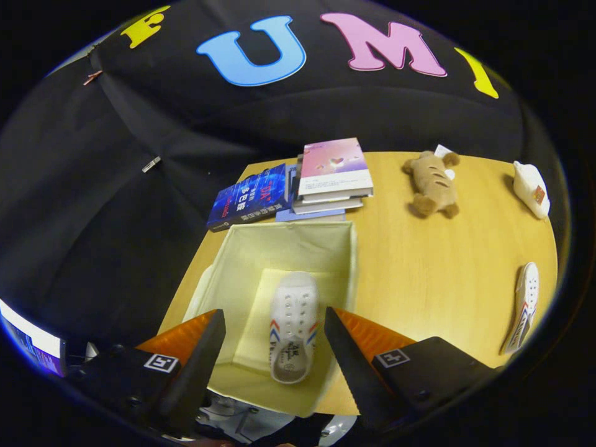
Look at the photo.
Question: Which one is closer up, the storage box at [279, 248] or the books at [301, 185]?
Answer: The storage box.

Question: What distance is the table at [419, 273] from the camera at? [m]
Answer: 0.331 m.

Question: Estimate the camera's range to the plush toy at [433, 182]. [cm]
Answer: 39.1 cm.

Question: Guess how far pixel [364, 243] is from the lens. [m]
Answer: 0.417 m.

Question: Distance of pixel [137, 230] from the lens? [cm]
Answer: 67.7 cm.

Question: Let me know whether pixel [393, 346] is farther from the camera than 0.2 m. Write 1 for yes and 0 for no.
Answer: 0

